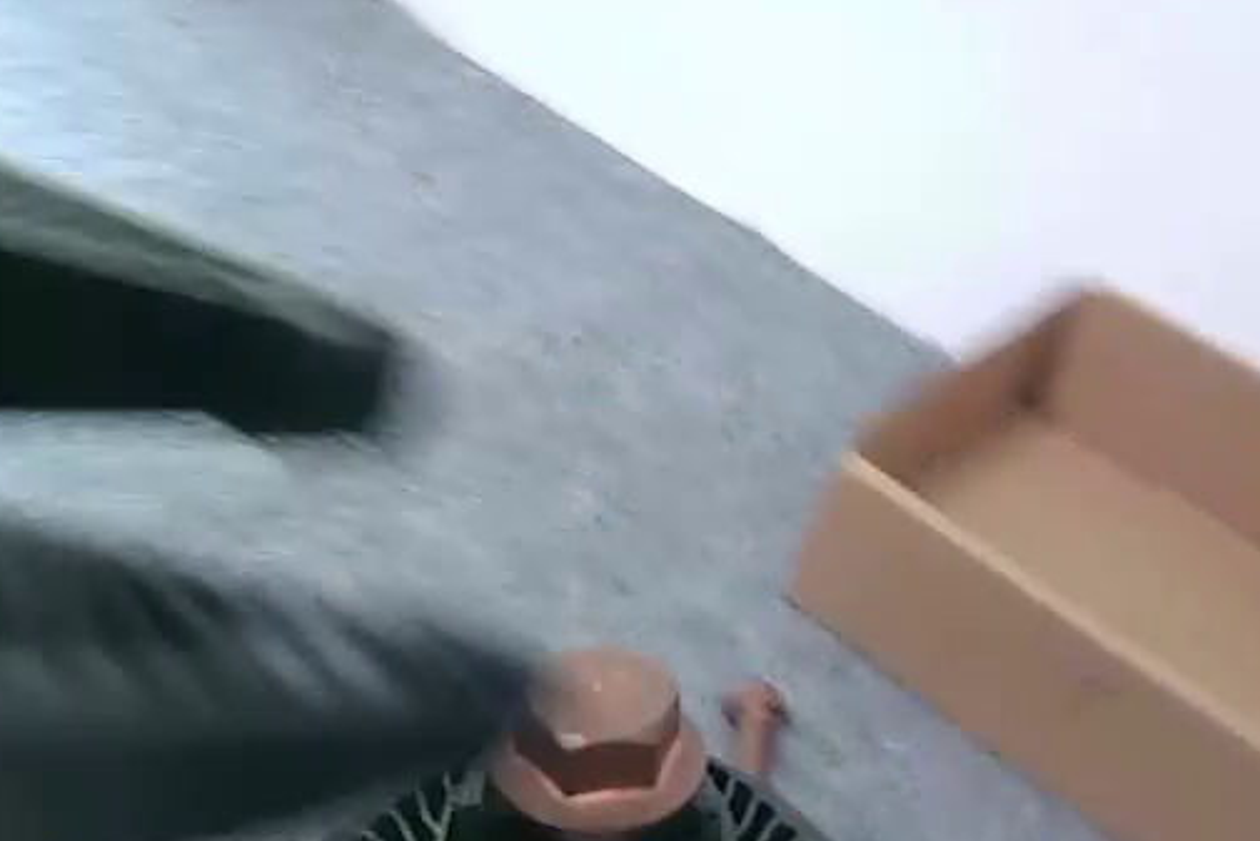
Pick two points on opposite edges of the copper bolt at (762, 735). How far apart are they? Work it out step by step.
Actual span: about 2.6 cm
Endpoints: (747, 685), (771, 764)
Span in pixels = sqrt((771 - 747)^2 + (764 - 685)^2) = 83 px
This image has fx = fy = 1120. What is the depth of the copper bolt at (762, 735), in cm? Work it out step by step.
Distance from the camera = focal length * actual span / span in pixels = 1120 * 2.6 / 83 = 35.1 cm
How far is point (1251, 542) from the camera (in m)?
0.475
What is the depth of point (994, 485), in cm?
46.8
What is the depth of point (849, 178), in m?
0.529
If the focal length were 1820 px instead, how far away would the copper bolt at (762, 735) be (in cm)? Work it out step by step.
Distance from the camera = focal length * actual span / span in pixels = 1820 * 2.6 / 83 = 57.0 cm
